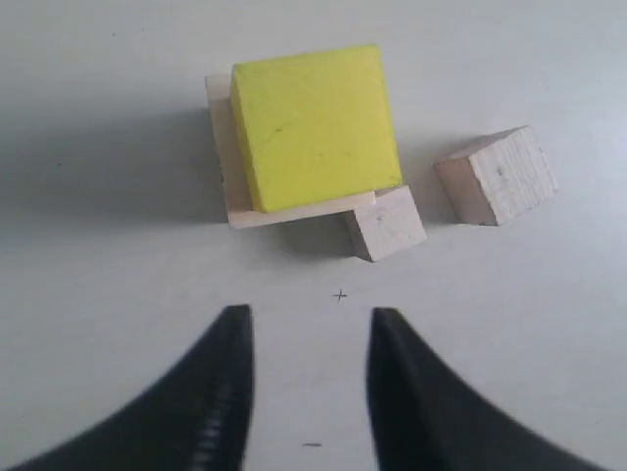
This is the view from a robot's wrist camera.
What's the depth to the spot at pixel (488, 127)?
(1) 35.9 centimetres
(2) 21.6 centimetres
(1)
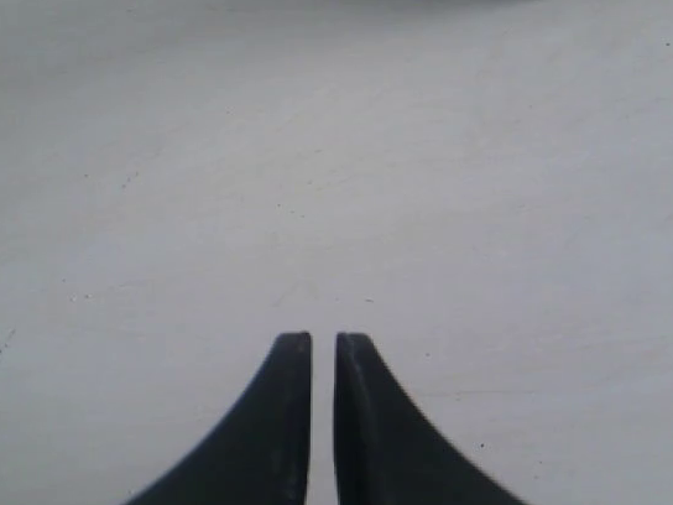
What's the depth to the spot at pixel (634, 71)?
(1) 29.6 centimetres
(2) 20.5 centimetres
(1)
